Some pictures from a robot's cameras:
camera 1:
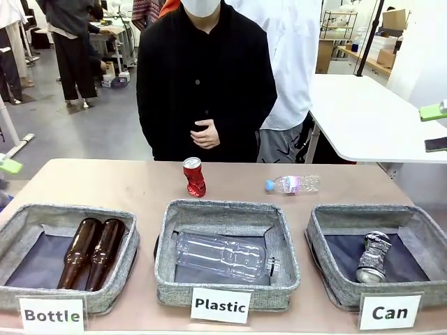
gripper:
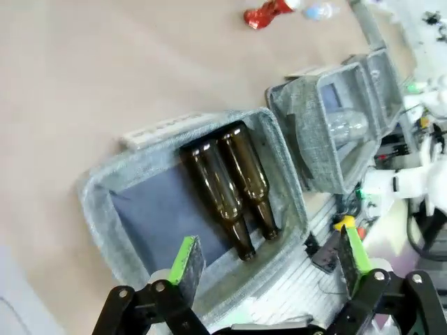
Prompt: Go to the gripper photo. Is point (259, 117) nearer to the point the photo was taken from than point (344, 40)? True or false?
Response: true

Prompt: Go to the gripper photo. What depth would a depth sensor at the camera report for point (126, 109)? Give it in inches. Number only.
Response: 12.4

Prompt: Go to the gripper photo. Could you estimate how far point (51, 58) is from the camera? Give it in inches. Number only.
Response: 10.1

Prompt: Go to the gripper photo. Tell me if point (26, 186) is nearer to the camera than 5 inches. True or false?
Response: false

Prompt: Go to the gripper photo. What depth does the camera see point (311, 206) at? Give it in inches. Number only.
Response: 20.5

